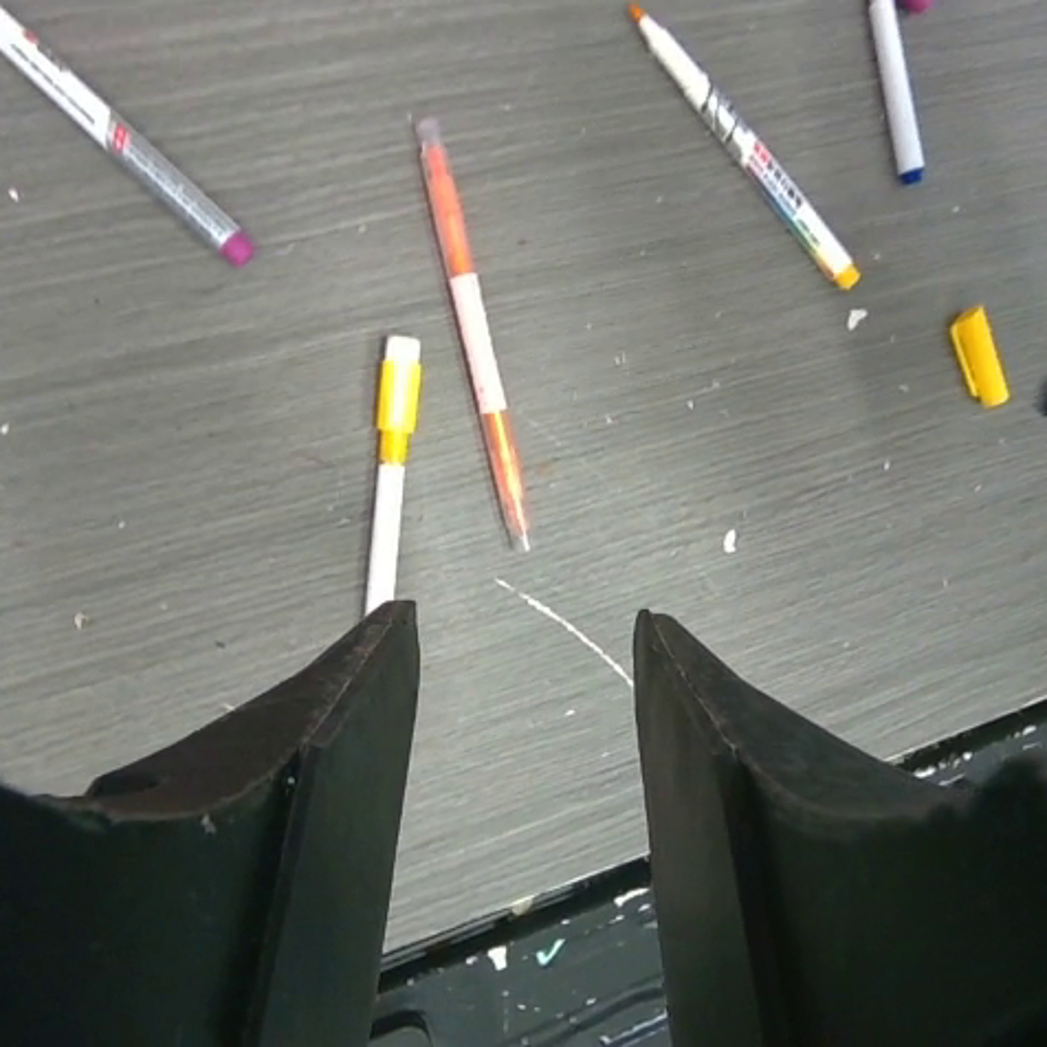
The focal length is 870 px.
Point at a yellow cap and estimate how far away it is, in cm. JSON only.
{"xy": [971, 333], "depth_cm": 35.9}
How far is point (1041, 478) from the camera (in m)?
0.388
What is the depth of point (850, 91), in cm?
34.4
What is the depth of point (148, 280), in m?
0.279
